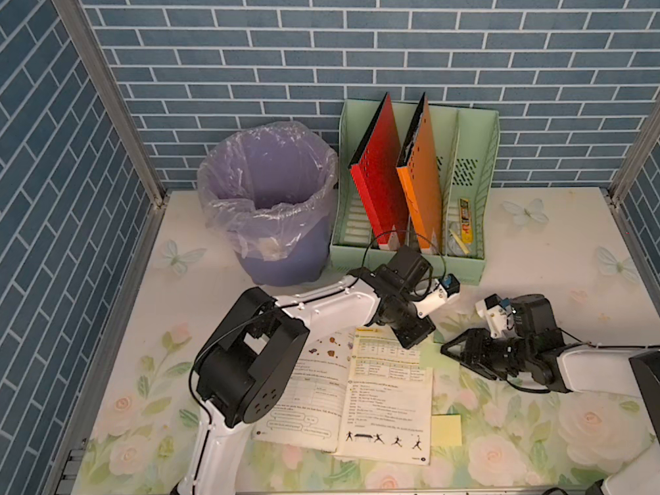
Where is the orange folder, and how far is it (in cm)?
(417, 164), 87.9 cm
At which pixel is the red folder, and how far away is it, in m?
(378, 171), 0.873 m
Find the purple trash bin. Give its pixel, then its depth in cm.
(267, 191), 104.0 cm
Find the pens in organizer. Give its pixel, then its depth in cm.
(466, 236), 112.9 cm
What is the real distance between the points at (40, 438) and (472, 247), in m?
0.91
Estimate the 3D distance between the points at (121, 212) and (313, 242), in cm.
53.2
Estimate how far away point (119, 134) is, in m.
1.09
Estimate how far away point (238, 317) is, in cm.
55.2
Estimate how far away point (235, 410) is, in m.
0.53
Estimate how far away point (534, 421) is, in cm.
87.1
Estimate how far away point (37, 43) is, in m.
0.82
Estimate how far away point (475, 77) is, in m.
1.02
